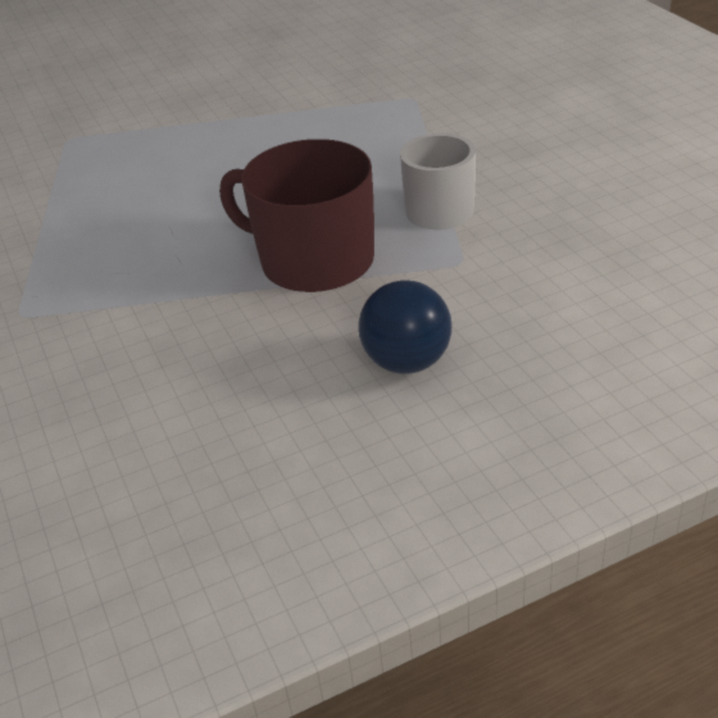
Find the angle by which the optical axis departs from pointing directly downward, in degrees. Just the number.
49

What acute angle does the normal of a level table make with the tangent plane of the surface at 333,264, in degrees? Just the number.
4

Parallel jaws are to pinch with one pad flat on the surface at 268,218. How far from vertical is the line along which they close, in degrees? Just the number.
89

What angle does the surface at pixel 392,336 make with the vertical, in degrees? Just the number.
27

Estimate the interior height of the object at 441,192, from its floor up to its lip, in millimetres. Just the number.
48

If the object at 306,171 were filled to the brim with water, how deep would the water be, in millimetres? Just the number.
66

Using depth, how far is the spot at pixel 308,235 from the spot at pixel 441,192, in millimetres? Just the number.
114

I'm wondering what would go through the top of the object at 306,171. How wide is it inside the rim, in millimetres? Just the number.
85

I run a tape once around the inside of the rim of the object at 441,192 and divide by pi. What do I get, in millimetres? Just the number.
46

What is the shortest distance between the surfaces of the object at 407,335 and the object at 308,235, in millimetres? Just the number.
63

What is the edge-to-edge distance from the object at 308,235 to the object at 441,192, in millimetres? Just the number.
33

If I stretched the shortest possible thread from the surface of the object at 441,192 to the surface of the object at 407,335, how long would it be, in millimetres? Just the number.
118

